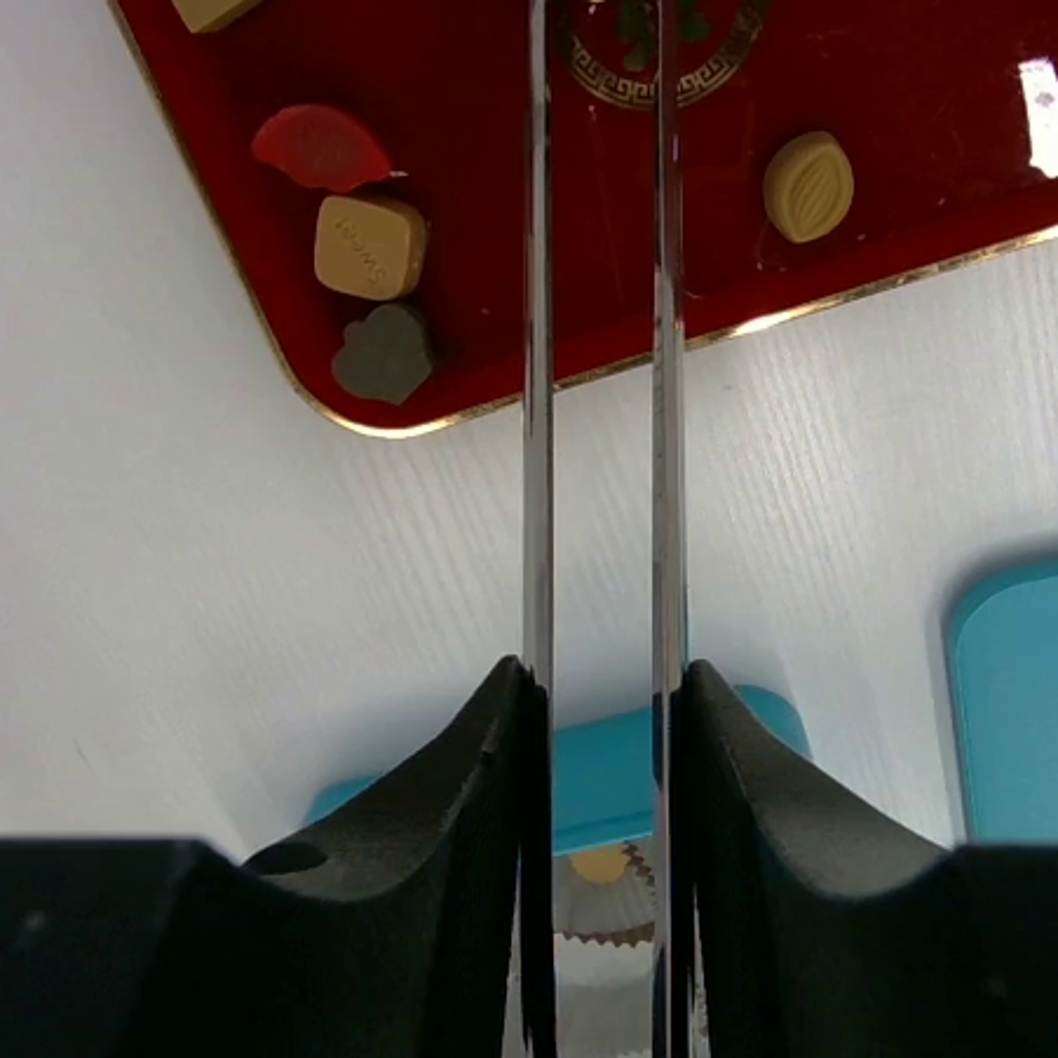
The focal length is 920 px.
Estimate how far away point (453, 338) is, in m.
0.255
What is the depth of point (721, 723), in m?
0.115
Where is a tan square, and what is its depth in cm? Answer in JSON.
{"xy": [371, 247], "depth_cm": 23.6}
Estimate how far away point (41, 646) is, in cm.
31.0
